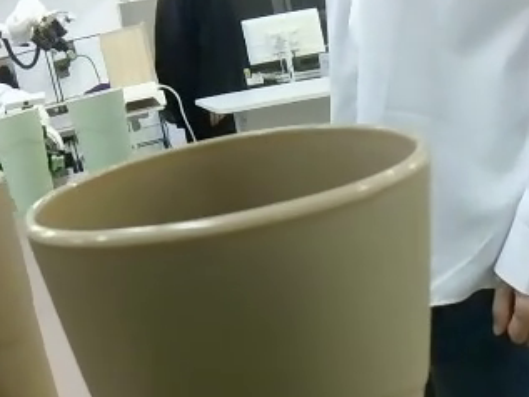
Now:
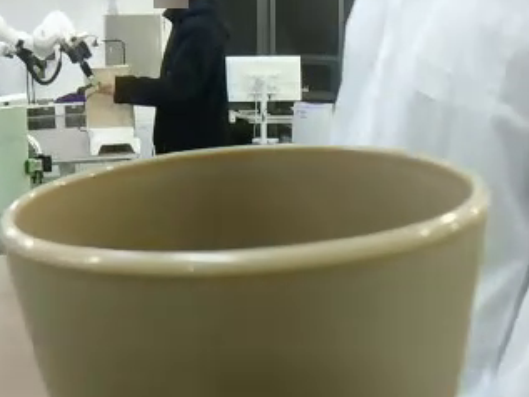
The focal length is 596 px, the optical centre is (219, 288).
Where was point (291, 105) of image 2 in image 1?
[316, 58]
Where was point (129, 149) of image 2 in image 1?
[153, 102]
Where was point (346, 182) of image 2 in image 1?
moved
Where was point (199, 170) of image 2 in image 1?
moved
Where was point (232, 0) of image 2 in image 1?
out of view
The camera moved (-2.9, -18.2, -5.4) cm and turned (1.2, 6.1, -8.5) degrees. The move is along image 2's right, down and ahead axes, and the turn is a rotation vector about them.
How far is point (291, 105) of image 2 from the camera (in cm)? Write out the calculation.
In image 1: (316, 58)
Lens distortion: too large to triangulate
Estimated depth ≈ 562.8 cm
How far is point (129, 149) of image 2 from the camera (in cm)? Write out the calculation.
In image 1: (153, 102)
Lens distortion: too large to triangulate
Estimated depth ≈ 242.7 cm
